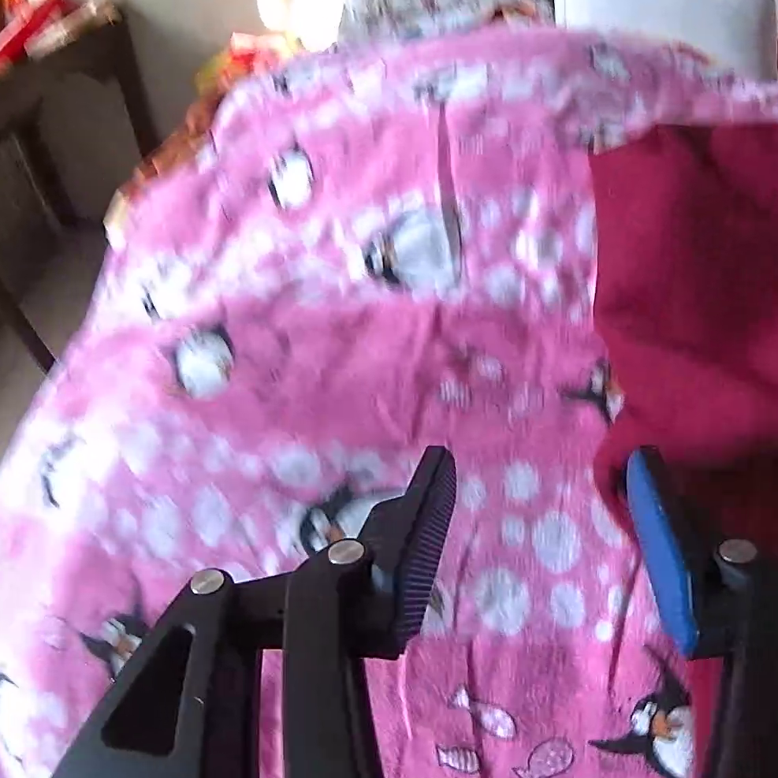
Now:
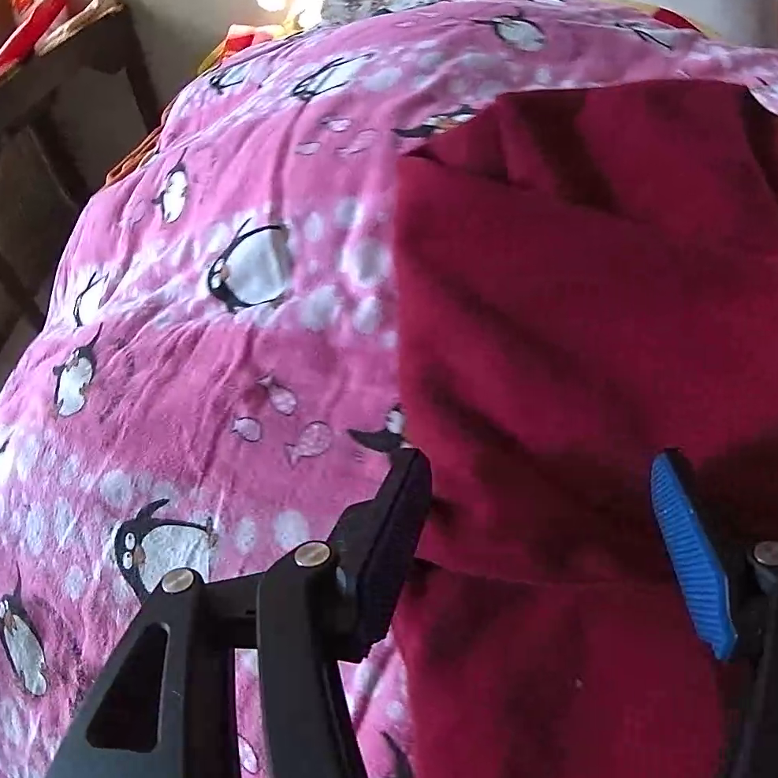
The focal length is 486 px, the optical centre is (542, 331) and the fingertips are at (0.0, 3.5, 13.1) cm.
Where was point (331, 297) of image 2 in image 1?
[513, 277]
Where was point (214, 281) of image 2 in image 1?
[374, 262]
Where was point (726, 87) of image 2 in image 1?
out of view
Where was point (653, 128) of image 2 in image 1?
[763, 156]
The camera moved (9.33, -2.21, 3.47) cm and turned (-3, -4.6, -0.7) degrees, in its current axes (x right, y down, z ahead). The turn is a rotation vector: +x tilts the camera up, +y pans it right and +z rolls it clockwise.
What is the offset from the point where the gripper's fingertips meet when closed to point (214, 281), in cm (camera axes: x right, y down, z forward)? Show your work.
Match in image 1: (374, 262)
Lens distortion: too large to triangulate
Depth by eye ≈ 19.3 cm
Right of the camera ≈ -15.7 cm
Down from the camera ≈ -2.4 cm
From the fingertips = (right, down, depth) - fingertips = (-15.7, -2.4, 19.3) - (0.0, 3.5, 13.1) = (-15.7, -5.9, 6.2) cm
Is that point where the fingertips would close? no
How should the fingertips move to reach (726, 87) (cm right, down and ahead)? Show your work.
Match in image 1: out of view, so can't triangulate
Depth by eye ≈ 19.5 cm
Right of the camera ≈ 8.6 cm
Down from the camera ≈ -11.4 cm
From the fingertips = (right, down, depth) - fingertips = (8.6, -11.4, 19.5) - (0.0, 3.5, 13.1) = (8.6, -14.9, 6.4) cm
Is that point where the fingertips would close? no
